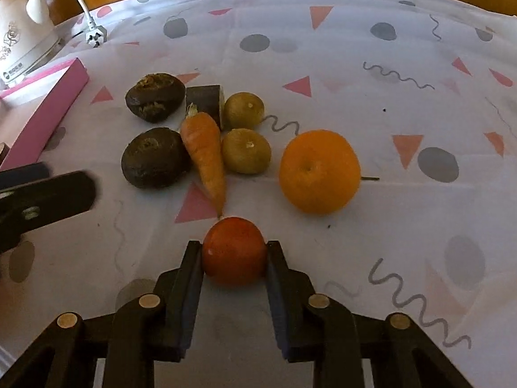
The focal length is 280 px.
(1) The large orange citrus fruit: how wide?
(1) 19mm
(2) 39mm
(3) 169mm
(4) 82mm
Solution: (2) 39mm
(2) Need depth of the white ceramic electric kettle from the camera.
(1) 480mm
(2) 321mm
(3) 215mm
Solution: (2) 321mm
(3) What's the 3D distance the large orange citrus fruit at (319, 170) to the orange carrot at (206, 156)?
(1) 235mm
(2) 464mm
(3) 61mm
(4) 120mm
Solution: (3) 61mm
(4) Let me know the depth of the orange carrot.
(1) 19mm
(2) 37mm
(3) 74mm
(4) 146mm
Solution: (4) 146mm
